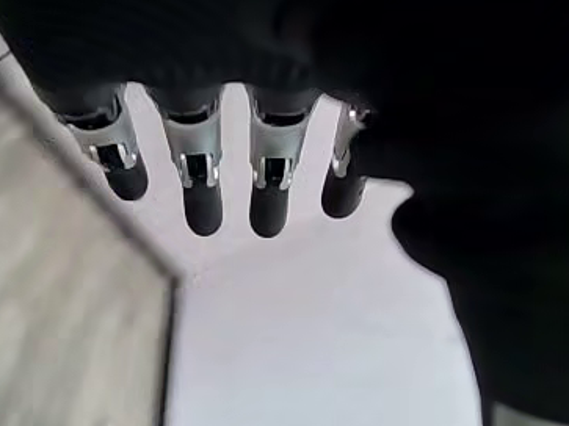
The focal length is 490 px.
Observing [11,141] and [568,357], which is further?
[11,141]

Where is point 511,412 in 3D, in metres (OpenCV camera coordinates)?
(0.039, 0.034, 0.083)

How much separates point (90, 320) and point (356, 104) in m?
1.214

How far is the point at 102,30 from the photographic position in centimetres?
7.4

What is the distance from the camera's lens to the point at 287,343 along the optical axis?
1.200 m

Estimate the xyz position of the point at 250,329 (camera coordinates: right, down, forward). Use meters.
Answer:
(-0.092, 0.310, 1.270)

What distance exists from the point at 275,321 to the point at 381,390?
339 mm

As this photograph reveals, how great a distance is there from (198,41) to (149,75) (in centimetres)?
1.3

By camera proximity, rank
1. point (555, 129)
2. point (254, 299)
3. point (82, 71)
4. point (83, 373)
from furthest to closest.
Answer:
1. point (254, 299)
2. point (83, 373)
3. point (82, 71)
4. point (555, 129)

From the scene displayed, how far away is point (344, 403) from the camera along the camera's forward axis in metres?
1.044

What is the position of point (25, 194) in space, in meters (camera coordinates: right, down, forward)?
(-0.615, -0.044, 1.141)

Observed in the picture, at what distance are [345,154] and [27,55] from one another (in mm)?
70

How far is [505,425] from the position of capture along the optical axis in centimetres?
8.5

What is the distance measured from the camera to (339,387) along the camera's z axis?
1.071 m

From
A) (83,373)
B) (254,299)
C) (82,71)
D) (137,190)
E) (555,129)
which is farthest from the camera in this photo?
(254,299)

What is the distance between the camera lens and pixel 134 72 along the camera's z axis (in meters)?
0.084

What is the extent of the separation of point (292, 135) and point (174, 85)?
0.044 m

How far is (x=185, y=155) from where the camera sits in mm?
143

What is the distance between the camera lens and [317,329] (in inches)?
47.24

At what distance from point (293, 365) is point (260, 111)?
3.638ft

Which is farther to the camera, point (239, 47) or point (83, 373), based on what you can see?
point (83, 373)

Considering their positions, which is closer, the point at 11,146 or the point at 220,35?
the point at 220,35

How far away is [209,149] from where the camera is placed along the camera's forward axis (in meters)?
0.142
